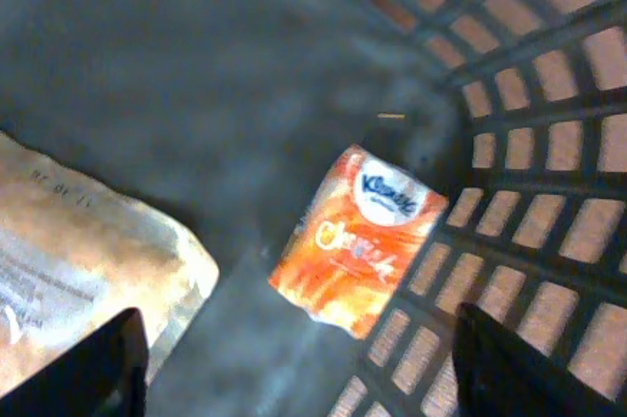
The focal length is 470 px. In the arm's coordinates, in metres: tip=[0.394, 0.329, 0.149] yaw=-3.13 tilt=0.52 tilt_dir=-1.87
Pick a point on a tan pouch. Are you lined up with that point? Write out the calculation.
Tan pouch: pixel (2, 268)
Going straight down, the gripper lands at: (252, 247)
Error right in the picture ~ -0.101 m
Error up in the picture ~ -0.004 m
Picture right, in the arm's axes = (cos(yaw), sin(yaw)) = (cos(-3.13), sin(-3.13)) = (-1.000, -0.012)
Picture up, in the arm's axes = (-sin(yaw), cos(yaw)) = (0.012, -1.000)
Move = error right * picture right + error up * picture up = -0.101 * (-1.000, -0.012) + (-0.004) * (0.012, -1.000) = (0.101, 0.005) m
New position = tip + move = (0.394, 0.329) + (0.101, 0.005) = (0.495, 0.334) m
Length of the move = sqrt(0.101**2 + 0.005**2) = 0.101 m
Lined up (within 0.02 m)? 0.101 >= 0.02, so no
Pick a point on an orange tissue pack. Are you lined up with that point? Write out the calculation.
Orange tissue pack: pixel (362, 241)
Going straight down, the gripper lands at: (252, 247)
Error right in the picture ~ 0.046 m
Error up in the picture ~ 0.005 m
Picture right, in the arm's axes = (cos(yaw), sin(yaw)) = (cos(-3.13), sin(-3.13)) = (-1.000, -0.012)
Picture up, in the arm's axes = (-sin(yaw), cos(yaw)) = (0.012, -1.000)
Move = error right * picture right + error up * picture up = 0.046 * (-1.000, -0.012) + 0.005 * (0.012, -1.000) = (-0.046, -0.006) m
New position = tip + move = (0.394, 0.329) + (-0.046, -0.006) = (0.348, 0.323) m
Length of the move = sqrt((-0.046)**2 + (-0.006)**2) = 0.046 m
Lined up (within 0.02 m)? 0.046 >= 0.02, so no
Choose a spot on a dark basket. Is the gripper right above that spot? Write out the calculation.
Dark basket: pixel (203, 68)
Going straight down, the gripper lands at: (252, 247)
Error right in the picture ~ -0.025 m
Error up in the picture ~ 0.085 m
Picture right, in the arm's axes = (cos(yaw), sin(yaw)) = (cos(-3.13), sin(-3.13)) = (-1.000, -0.012)
Picture up, in the arm's axes = (-sin(yaw), cos(yaw)) = (0.012, -1.000)
Move = error right * picture right + error up * picture up = -0.025 * (-1.000, -0.012) + 0.085 * (0.012, -1.000) = (0.026, -0.085) m
New position = tip + move = (0.394, 0.329) + (0.026, -0.085) = (0.420, 0.244) m
Length of the move = sqrt(0.026**2 + (-0.085)**2) = 0.089 m
Lined up (within 0.02 m)? 0.089 >= 0.02, so no
